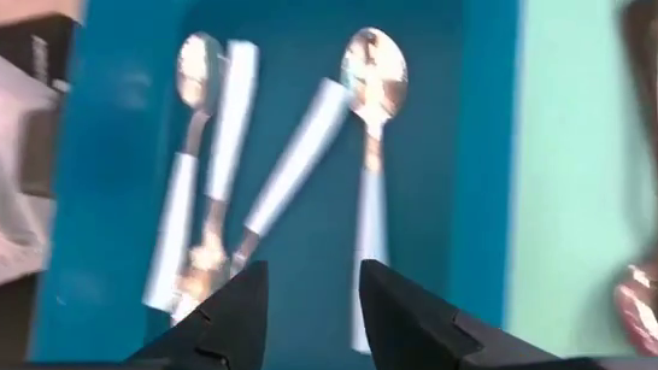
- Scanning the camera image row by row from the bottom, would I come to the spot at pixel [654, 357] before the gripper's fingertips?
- yes
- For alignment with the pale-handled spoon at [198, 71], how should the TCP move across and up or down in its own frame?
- left 63 millimetres, up 56 millimetres
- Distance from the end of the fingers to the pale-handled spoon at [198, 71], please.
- approximately 168 millimetres
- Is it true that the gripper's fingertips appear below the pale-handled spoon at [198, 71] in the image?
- yes
